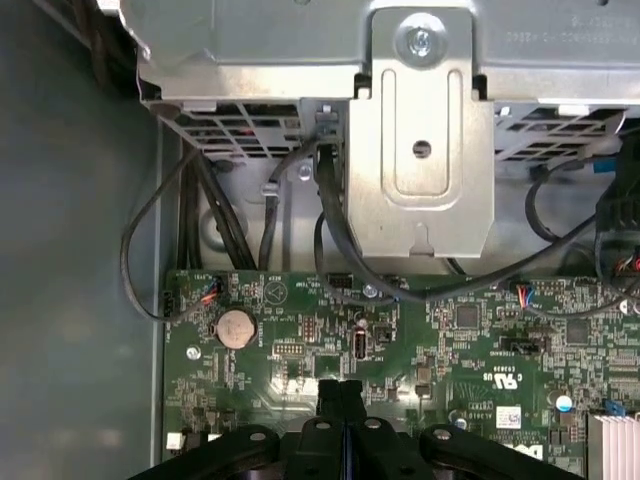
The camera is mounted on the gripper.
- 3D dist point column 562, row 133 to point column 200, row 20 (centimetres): 15.1
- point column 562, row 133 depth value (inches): 6.6
